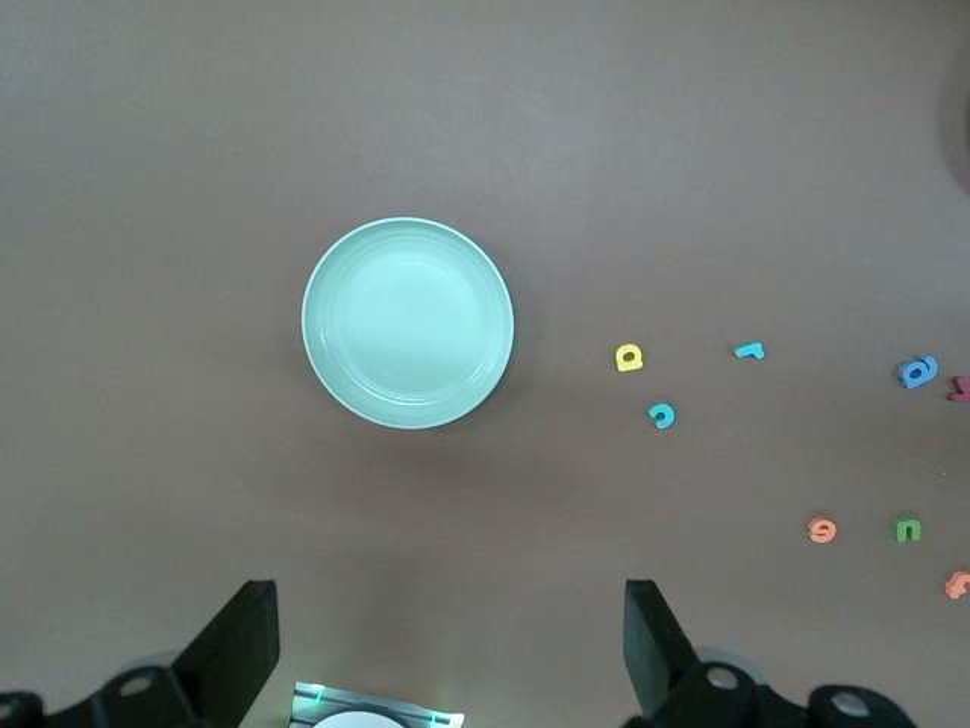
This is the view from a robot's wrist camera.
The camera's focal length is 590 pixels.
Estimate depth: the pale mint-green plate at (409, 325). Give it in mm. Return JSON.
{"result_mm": 566}
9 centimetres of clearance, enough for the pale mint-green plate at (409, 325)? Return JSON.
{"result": false}
